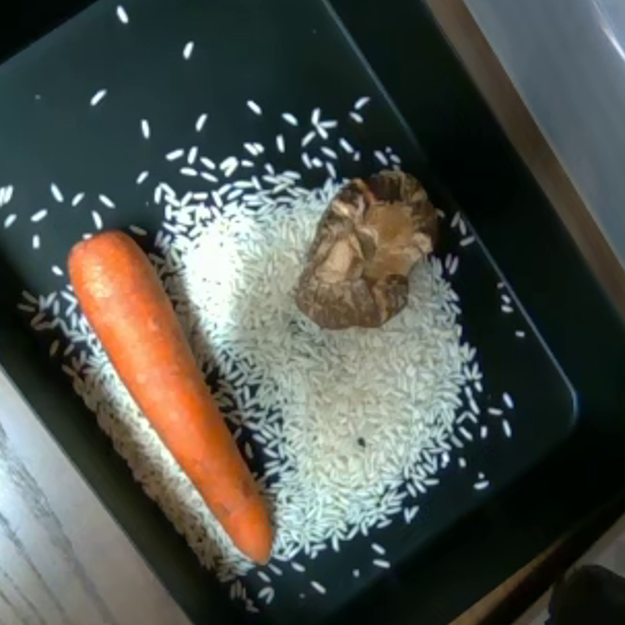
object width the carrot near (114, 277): 2 centimetres
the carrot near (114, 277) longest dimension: 13 centimetres
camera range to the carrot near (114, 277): 23 centimetres
